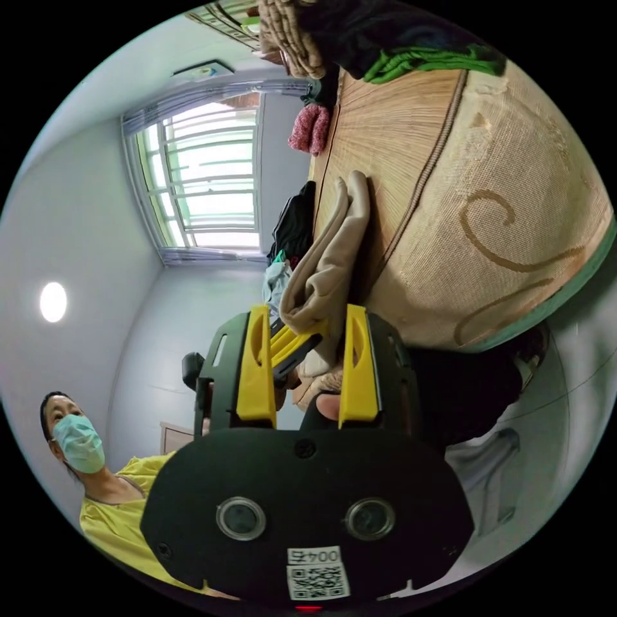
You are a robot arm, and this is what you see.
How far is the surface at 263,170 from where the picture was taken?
roughly 216.0 cm

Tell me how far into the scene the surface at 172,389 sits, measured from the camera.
roughly 213.6 cm

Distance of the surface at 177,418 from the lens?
roughly 195.3 cm

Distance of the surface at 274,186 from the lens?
roughly 241.7 cm

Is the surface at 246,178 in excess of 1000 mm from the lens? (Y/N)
Y

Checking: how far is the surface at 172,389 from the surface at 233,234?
roughly 303.7 cm

